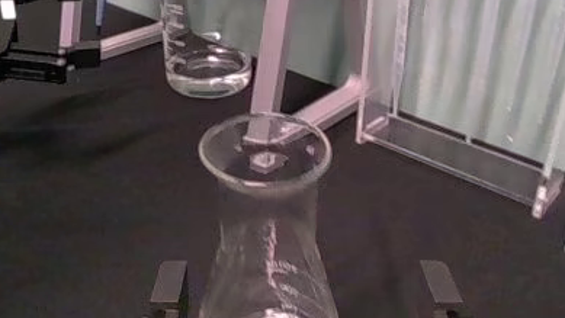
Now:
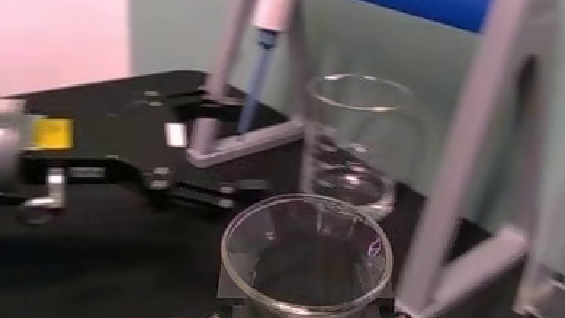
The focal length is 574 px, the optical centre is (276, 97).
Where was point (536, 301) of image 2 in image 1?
[374, 131]
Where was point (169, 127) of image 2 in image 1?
[1, 3]
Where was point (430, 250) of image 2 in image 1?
[267, 91]
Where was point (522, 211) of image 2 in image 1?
[360, 60]
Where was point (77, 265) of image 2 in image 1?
out of view
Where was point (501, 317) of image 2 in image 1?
[342, 147]
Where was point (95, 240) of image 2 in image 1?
out of view
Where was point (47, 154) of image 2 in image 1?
out of view
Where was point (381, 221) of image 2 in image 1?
[241, 91]
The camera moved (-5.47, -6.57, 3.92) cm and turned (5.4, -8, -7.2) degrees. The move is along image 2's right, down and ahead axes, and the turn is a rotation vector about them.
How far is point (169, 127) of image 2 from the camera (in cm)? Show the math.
Same point in image 1: (1, 3)
Lens distortion: small
Corrected for the turn = (1, 3) rotated by (-5.4, 8, 7.2) degrees = (106, 35)
Disparity in y = 35 - 127 = -92 px
Pixels from centre = 35 - 97 = -62 px
Depth = (focal length * move down - pixels from centre * move ahead) / disparity = (574 * (-6.57) - (-62) * 3.92) / (-92) = (-3771.18 - (-243.04)) / (-92) = -3528.14 / (-92) = 38.3 cm
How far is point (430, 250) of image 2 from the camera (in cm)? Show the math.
Same point in image 1: (267, 91)
Lens distortion: small
Corrected for the turn = (267, 91) rotated by (-5.4, 8, 7.2) degrees = (345, 149)
Disparity in y = 149 - 250 = -101 px
Pixels from centre = 149 - 97 = 52 px
Depth = (focal length * move down - pixels from centre * move ahead) / disparity = (574 * (-6.57) - 52 * 3.92) / (-101) = (-3771.18 - 203.84) / (-101) = -3975.02 / (-101) = 39.4 cm
